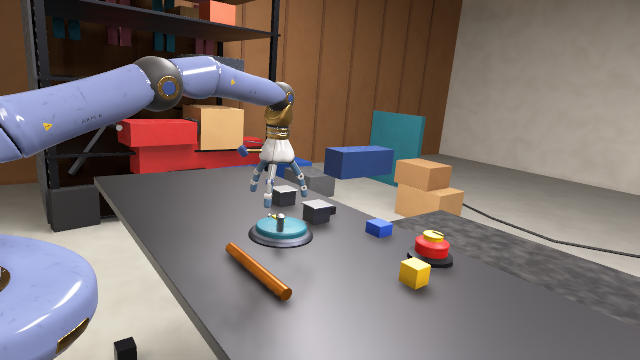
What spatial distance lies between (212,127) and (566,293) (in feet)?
10.821

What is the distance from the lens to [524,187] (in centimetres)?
617.9

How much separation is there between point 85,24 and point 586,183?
26.905 feet

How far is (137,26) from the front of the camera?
4083mm

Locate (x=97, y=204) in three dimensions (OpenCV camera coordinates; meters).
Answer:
(-1.910, 0.210, 3.215)

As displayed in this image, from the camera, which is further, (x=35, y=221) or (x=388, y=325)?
(x=35, y=221)

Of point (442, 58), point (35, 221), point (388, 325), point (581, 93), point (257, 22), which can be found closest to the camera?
point (388, 325)

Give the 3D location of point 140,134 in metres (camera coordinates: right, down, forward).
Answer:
(-1.520, -0.385, 3.172)

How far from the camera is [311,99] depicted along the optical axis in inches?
252.36

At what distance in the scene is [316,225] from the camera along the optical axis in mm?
1207

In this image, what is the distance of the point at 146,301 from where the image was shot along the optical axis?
2.212m

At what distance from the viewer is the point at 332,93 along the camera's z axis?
21.866 feet

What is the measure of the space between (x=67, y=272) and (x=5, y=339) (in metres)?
0.141

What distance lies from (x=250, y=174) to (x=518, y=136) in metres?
7.465

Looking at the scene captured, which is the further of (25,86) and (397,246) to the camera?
(25,86)

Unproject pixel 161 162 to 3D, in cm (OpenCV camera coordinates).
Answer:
(-145.6, -16.1, 344.0)

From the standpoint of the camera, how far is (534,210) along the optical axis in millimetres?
4853

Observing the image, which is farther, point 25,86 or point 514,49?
point 514,49

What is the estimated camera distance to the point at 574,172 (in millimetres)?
7018

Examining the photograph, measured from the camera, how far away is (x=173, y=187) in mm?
1493

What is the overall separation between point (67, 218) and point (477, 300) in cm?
329.9

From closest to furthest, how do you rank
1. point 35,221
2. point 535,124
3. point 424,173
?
1. point 35,221
2. point 424,173
3. point 535,124

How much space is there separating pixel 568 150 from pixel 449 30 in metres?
3.529
